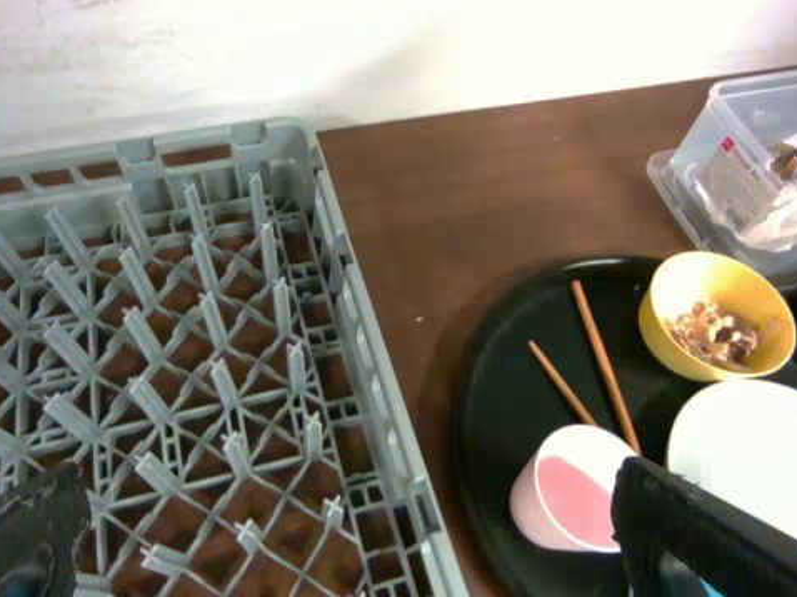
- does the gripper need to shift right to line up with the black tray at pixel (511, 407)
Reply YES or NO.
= YES
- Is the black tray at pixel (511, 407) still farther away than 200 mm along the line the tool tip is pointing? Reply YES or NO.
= YES
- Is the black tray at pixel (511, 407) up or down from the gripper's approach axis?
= down
